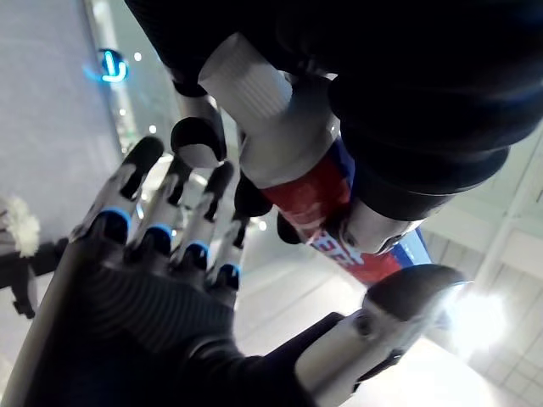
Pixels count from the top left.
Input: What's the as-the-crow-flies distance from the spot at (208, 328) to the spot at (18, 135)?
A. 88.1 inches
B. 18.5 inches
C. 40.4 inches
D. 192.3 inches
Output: B.
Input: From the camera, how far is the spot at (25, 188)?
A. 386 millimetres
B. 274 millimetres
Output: A.
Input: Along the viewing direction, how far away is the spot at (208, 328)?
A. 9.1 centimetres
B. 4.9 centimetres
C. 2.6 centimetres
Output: A.
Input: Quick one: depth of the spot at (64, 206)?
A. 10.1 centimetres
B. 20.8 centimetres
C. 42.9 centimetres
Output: C.
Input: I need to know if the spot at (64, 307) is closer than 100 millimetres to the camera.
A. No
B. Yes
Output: B.
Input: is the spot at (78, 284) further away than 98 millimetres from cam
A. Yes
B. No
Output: B.
